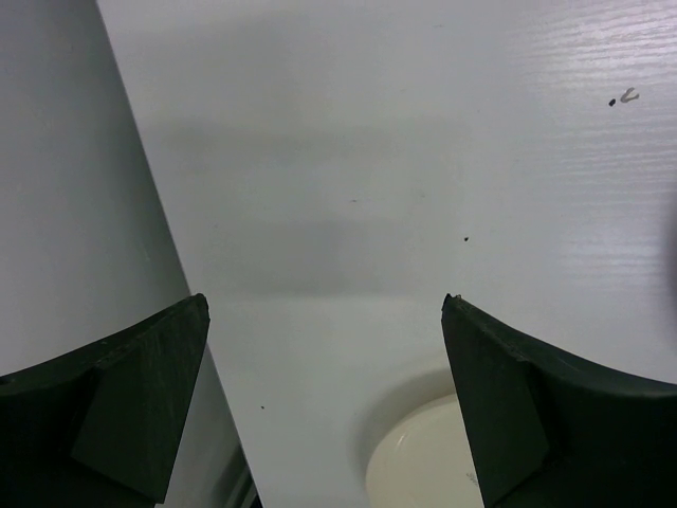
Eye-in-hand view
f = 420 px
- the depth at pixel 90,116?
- Approximately 27.6cm.
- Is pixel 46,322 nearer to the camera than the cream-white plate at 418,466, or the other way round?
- Pixel 46,322.
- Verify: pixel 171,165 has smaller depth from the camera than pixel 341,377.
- Yes.
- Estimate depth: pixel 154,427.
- Approximately 10.7cm.
